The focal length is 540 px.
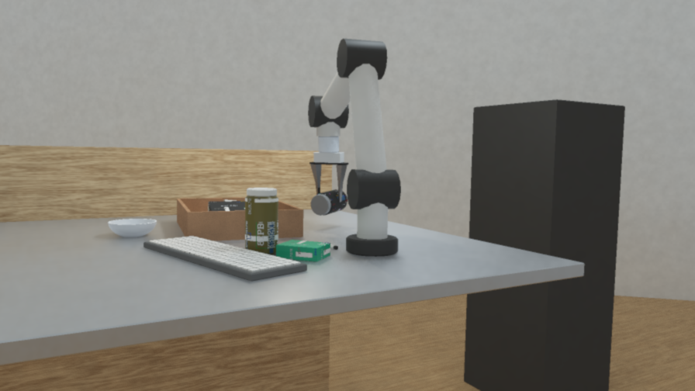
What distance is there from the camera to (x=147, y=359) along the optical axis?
1879 mm

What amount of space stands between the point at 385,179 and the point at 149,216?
1.01 m

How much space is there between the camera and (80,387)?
1.78m

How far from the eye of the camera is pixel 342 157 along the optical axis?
1578 millimetres

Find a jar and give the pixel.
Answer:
(328, 202)

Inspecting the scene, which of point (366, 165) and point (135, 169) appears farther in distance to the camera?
point (135, 169)

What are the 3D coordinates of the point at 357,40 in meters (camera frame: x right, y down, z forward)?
(0.025, -0.372, 1.285)

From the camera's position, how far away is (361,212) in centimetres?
122.0

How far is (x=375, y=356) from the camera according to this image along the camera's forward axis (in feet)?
8.93

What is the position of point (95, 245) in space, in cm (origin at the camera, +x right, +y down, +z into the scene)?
(-59.9, 11.9, 126.9)

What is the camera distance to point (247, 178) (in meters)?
2.01

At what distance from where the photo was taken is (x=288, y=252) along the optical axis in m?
1.14

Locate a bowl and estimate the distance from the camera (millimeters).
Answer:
(132, 228), 1368 millimeters

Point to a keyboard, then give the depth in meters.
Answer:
(226, 257), 1.065 meters

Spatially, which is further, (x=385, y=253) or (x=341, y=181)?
(x=341, y=181)

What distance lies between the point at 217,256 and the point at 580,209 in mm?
1531

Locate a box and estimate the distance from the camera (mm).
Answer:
[303, 250], 1131 mm

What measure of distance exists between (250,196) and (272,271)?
0.25 m

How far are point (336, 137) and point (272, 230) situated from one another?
48.1cm

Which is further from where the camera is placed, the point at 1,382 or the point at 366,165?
the point at 1,382

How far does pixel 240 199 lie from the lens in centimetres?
176.9
